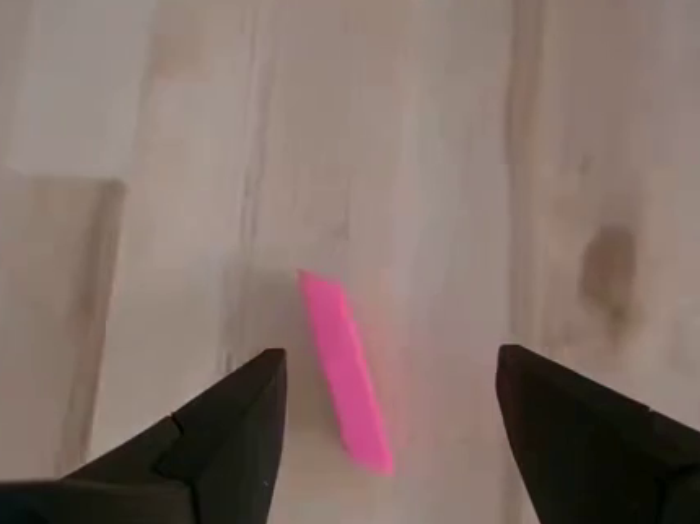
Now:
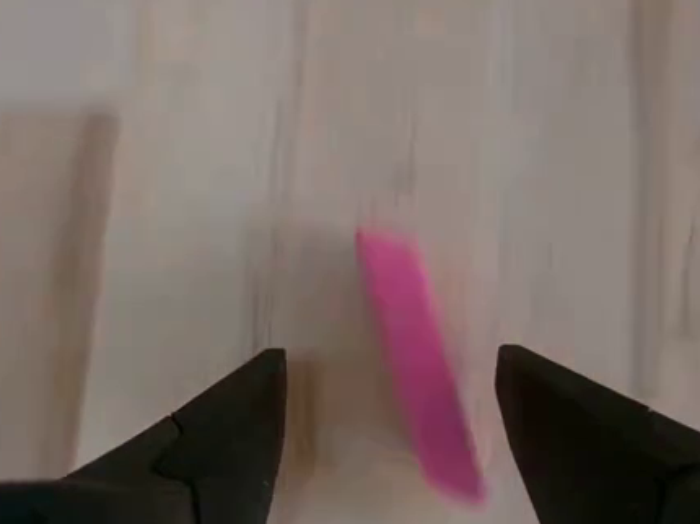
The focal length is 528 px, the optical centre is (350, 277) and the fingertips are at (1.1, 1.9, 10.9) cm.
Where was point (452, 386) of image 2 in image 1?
[372, 387]
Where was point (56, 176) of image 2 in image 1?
[76, 230]
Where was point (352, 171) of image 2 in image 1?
[302, 226]
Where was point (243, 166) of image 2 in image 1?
[219, 221]
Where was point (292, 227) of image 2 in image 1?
[256, 267]
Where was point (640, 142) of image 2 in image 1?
[512, 206]
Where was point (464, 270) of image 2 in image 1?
[383, 300]
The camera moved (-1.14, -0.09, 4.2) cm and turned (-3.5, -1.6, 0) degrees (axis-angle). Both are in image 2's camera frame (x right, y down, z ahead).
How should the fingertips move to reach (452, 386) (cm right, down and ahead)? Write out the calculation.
Match in image 1: (372, 387)
Lens distortion: small
Corrected for the turn = (372, 387) rotated by (3.5, 1.6, 0) degrees = (386, 354)
Disparity in x = 386 - 452 = -66 px
Pixels from centre = 386 - 350 = 36 px
Depth = (focal length * move right - pixels from centre * move ahead) / disparity = (528 * (-1.14) - 36 * 4.2) / (-66) = (-601.92 - 151.2) / (-66) = -753.12 / (-66) = 11.4 cm
Right of the camera = (x - centre x) * depth / focal length = (452 - 350) * 11.4 / 528 = 2.2 cm
Down from the camera = (y - centre y) * depth / focal length = (386 - 277) * 11.4 / 528 = 2.4 cm
Offset = (right, down, depth) - fingertips = (2.2, 2.4, 11.4) - (1.1, 1.9, 10.9) = (1.1, 0.5, 0.5) cm
Between the fingers? yes
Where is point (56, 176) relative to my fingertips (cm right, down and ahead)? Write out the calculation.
Match in image 1: (76, 230)
Lens distortion: small
Corrected for the turn = (76, 230) rotated by (3.5, 1.6, 0) degrees = (93, 198)
Disparity in x = 93 - 56 = 37 px
Pixels from centre = 93 - 350 = -257 px
Depth = (focal length * move right - pixels from centre * move ahead) / disparity = (528 * (-1.14) - (-257) * 4.2) / 37 = (-601.92 - (-1079.4)) / 37 = 477.48 / 37 = 12.9 cm
Right of the camera = (x - centre x) * depth / focal length = (56 - 350) * 12.9 / 528 = -7.2 cm
Down from the camera = (y - centre y) * depth / focal length = (176 - 277) * 12.9 / 528 = -2.5 cm
Offset = (right, down, depth) - fingertips = (-7.2, -2.5, 12.9) - (1.1, 1.9, 10.9) = (-8.3, -4.4, 2.0) cm
Between the fingers? no
